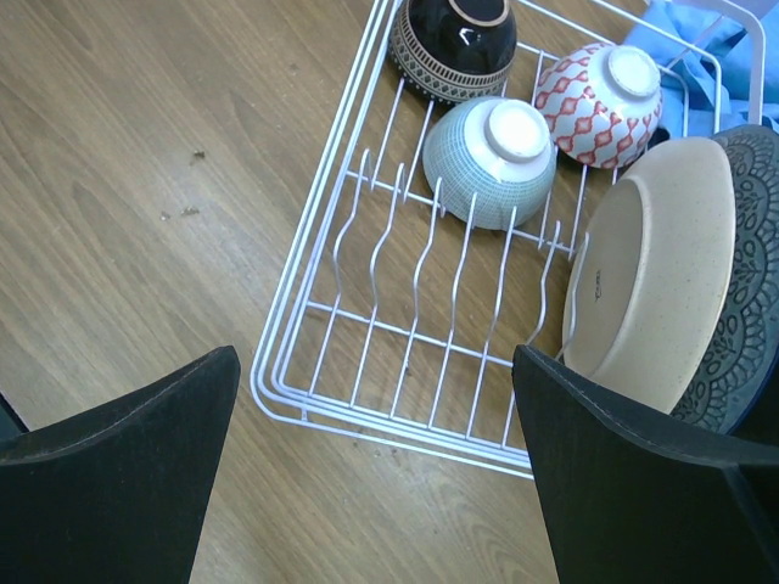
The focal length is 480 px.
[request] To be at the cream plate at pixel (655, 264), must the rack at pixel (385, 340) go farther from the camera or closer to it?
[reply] closer
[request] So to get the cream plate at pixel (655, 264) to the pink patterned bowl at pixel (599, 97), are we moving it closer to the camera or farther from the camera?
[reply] farther
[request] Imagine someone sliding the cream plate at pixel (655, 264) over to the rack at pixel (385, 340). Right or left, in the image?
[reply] left
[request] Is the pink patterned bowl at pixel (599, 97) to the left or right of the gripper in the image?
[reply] right
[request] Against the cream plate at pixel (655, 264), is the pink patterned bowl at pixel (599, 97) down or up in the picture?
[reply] up
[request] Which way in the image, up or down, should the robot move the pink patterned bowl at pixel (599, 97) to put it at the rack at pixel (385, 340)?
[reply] down
